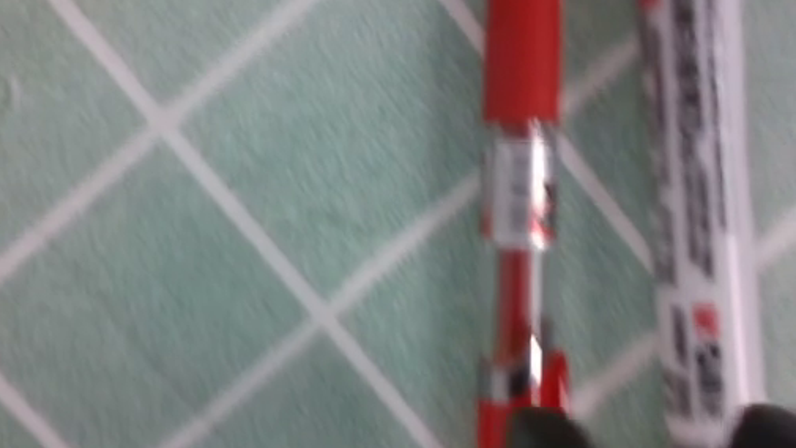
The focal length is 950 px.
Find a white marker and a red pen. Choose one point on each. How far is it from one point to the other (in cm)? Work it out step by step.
White marker: pixel (694, 190), depth ≈ 14.7 cm
Red pen: pixel (520, 48), depth ≈ 14.5 cm
Gap across the image ≈ 3.4 cm
Depth gap = 14.7 − 14.5 = 0.2 cm
Total distance = √(gap across the image² + depth gap²) = √(3.4² + 0.2²) = 3.4 cm
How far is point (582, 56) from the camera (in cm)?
15.3
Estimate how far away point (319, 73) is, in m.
0.151
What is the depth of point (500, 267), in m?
0.151
